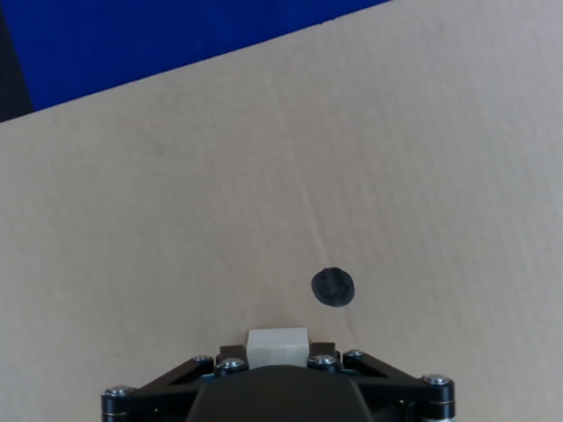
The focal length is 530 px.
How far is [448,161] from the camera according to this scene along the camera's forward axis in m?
0.279

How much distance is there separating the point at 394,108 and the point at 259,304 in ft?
0.411

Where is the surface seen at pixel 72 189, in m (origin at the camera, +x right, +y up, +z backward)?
(-0.110, 0.011, -0.280)

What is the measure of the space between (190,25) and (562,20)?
193mm

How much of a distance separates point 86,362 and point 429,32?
25.1cm

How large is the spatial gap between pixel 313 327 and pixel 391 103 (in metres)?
0.125

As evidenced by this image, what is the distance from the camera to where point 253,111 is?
0.279 metres

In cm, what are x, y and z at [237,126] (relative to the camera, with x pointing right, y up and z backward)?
(-2.3, 4.5, -27.9)

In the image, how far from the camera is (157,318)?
11.09 inches

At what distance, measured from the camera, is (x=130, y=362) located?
0.282 metres

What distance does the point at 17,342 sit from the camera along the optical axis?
282 millimetres

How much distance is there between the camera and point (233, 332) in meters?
0.282

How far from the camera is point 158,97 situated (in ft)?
0.916

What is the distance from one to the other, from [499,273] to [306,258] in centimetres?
10.2

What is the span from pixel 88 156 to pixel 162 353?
11.1 centimetres

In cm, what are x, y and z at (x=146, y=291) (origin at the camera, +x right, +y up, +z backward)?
(-7.2, -4.3, -28.1)

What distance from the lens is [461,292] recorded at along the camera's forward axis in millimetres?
281

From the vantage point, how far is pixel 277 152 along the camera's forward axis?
279 millimetres
